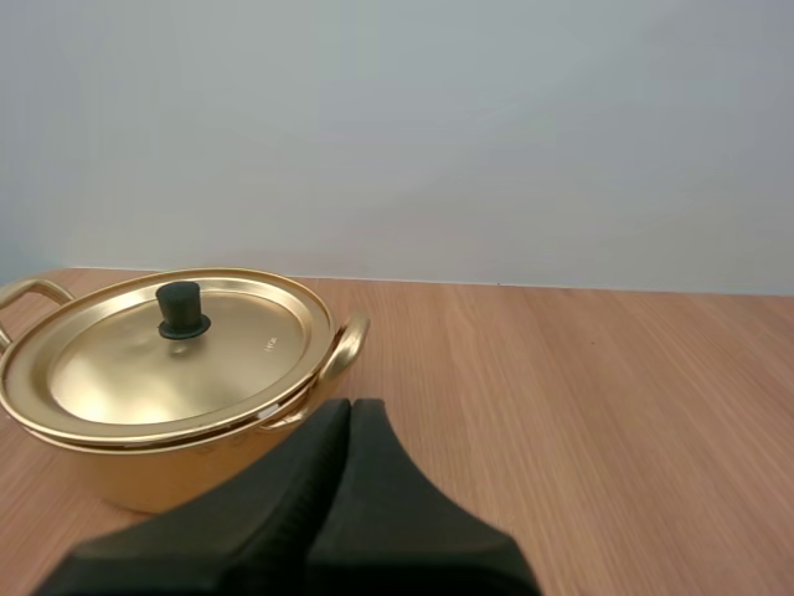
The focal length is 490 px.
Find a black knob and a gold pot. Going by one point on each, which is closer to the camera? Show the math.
Black knob: pixel (180, 311), depth ≈ 26.0 cm
Gold pot: pixel (174, 468), depth ≈ 22.5 cm
Comparison: 22.5 < 26.0
Answer: gold pot
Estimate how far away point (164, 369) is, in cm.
24.4
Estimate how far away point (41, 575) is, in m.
0.226
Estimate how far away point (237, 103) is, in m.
0.416
